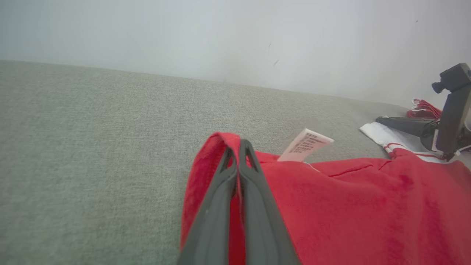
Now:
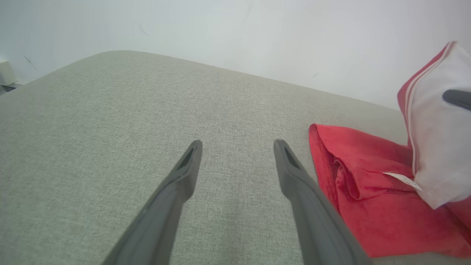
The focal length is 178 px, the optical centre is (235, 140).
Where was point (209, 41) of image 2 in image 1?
[105, 21]
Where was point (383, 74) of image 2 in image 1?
[350, 58]
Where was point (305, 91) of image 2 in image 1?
[281, 109]
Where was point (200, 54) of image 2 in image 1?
[94, 44]
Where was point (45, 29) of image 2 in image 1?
out of view
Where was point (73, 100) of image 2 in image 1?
out of view
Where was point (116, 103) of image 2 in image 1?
out of view
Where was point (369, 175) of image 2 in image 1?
moved
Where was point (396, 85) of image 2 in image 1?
[362, 70]
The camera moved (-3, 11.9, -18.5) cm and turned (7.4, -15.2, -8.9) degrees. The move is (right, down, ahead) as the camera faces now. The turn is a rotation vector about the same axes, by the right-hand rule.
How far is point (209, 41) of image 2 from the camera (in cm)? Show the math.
In image 1: (105, 21)
Lens distortion: too large to triangulate
Estimated depth ≈ 57.5 cm
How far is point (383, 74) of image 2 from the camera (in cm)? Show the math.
In image 1: (350, 58)
Lens distortion: too large to triangulate
Estimated depth ≈ 61.0 cm
